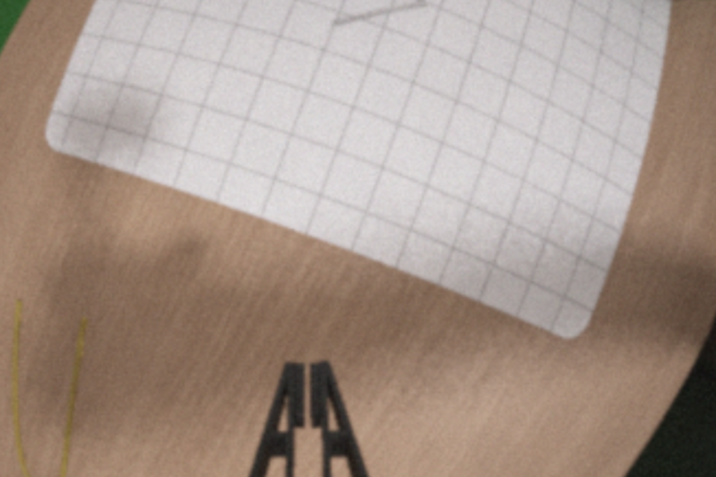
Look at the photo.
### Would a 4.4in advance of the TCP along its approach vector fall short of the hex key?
yes

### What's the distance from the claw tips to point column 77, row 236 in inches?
9.0

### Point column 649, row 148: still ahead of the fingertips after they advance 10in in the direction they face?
no

